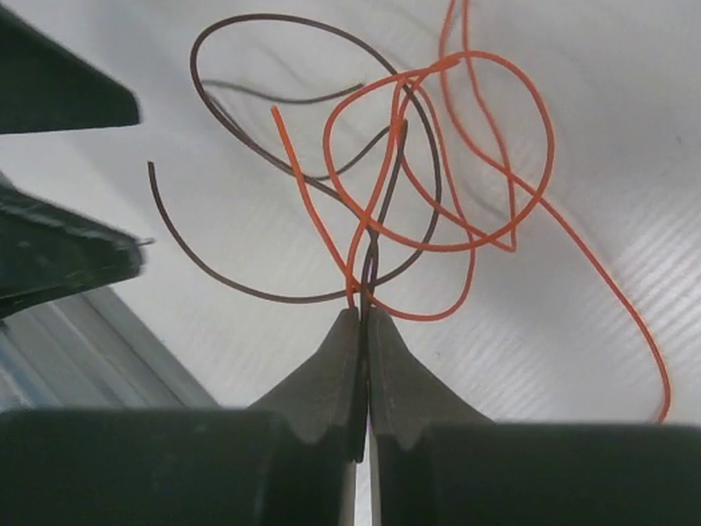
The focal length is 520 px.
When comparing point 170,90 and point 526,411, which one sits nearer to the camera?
point 526,411

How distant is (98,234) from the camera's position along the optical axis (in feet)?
0.449

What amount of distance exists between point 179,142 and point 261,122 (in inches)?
1.90

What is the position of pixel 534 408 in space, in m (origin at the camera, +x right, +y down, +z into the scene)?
(0.075, 0.059, 0.208)

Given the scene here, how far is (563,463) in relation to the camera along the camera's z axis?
3.2cm

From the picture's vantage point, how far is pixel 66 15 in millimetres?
283

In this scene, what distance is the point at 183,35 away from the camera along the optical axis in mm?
254

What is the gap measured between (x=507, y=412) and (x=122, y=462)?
20.2 centimetres

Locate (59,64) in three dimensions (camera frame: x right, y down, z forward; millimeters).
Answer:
(-105, -72, 192)

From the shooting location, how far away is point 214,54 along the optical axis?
24.9 cm

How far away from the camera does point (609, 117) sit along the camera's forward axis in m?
0.186

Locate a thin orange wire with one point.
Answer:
(486, 129)

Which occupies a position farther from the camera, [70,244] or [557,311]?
[557,311]

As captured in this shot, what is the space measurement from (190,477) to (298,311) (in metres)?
0.215

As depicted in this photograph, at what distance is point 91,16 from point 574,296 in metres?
0.274

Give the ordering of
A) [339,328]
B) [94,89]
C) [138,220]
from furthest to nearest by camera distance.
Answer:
[138,220] → [94,89] → [339,328]

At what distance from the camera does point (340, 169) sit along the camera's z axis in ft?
0.753

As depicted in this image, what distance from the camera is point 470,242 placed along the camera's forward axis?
21.1 cm
